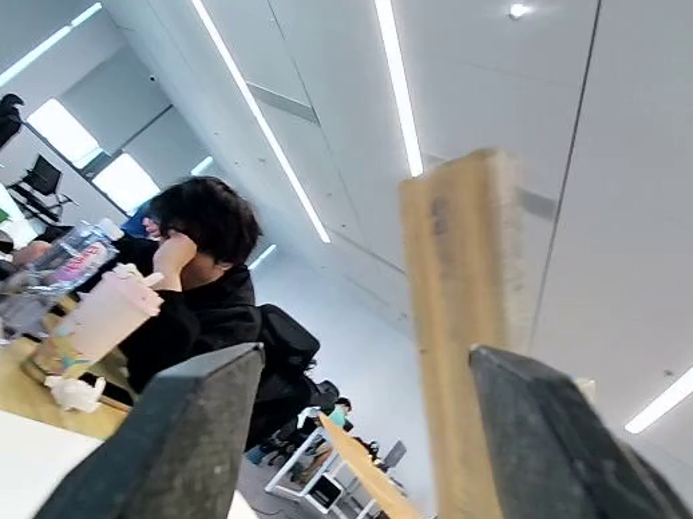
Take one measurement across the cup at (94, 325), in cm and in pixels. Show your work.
Physical size ≈ 7.9 cm
Edge pixels: (77, 305), (113, 348)
Size in the image = √((113 - 77)² + (348 - 305)²) = 56 px
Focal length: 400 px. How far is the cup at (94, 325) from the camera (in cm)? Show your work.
Distance = focal length × physical size / size in the image = 400 × 7.9 / 56 = 56.4 cm
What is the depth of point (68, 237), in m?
0.602
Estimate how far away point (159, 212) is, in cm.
87.7
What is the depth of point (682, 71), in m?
1.530
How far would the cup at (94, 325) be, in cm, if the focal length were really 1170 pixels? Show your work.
Distance = focal length × physical size / size in the image = 1170 × 7.9 / 56 = 165.1 cm
